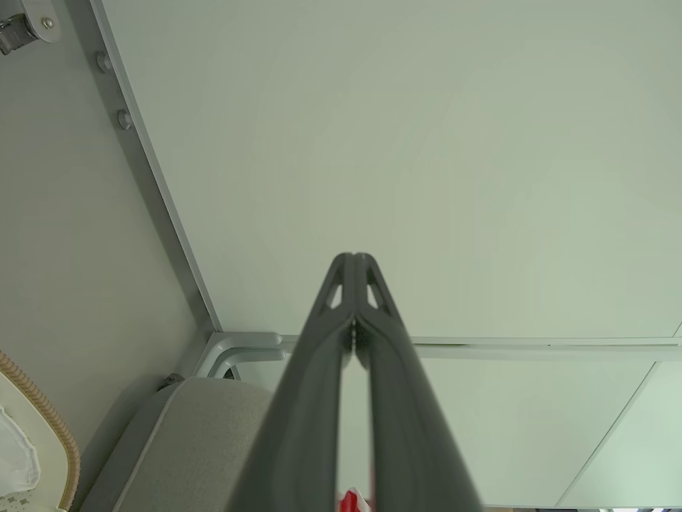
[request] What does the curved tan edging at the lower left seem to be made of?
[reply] Woven or braided fibre
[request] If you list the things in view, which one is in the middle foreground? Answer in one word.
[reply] Gripper
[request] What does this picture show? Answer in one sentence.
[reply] A grey two-fingered gripper points towards large pale panels, with a grey padded object and part of a cream object with a tan woven-looking rim at the lower left.
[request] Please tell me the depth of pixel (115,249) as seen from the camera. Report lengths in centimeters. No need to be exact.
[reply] 59
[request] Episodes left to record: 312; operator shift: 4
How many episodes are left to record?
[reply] 312 episodes
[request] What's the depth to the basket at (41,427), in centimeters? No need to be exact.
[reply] 37
